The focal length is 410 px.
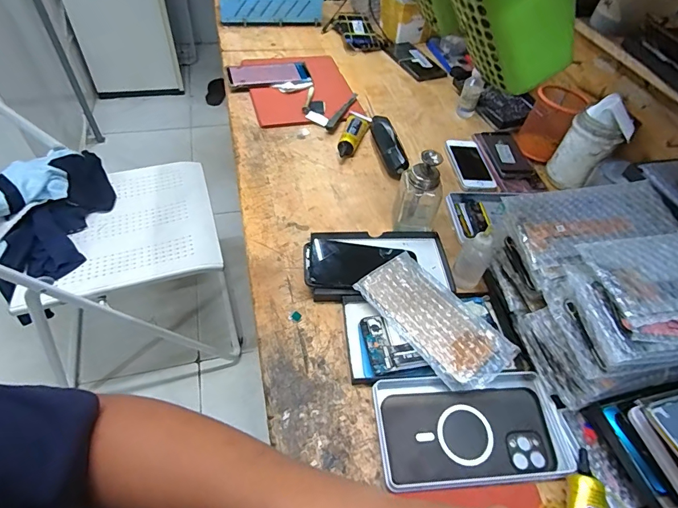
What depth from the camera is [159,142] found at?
1.773 metres

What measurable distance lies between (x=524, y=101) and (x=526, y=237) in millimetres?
454

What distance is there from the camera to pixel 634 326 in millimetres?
325

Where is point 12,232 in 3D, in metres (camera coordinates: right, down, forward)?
(-0.665, -0.044, 0.827)

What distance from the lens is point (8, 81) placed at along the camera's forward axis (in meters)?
1.625

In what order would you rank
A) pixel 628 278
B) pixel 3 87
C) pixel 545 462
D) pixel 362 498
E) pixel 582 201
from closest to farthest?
1. pixel 362 498
2. pixel 628 278
3. pixel 545 462
4. pixel 582 201
5. pixel 3 87

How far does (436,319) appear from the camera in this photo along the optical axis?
0.455m

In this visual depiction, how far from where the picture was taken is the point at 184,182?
1.010 metres

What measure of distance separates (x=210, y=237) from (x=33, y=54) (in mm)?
1331

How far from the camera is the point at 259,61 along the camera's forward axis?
85.2 centimetres

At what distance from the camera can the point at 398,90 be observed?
2.692 feet

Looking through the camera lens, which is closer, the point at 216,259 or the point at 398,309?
the point at 398,309

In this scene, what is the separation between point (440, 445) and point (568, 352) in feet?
0.495

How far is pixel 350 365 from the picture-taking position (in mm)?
442

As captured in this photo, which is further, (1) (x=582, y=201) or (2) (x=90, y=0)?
(2) (x=90, y=0)

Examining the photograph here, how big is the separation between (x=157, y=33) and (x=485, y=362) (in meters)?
2.093

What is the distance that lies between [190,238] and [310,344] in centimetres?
55.3

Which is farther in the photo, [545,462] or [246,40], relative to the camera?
[246,40]

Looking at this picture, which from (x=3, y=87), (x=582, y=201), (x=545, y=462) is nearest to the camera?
(x=545, y=462)

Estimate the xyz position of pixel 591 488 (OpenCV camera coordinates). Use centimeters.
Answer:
(21.8, 20.2, 35.1)

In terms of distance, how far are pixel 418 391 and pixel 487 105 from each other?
1.932 ft

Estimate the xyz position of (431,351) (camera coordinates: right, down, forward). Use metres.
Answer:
(0.098, 0.103, 0.430)

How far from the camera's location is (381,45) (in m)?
0.923
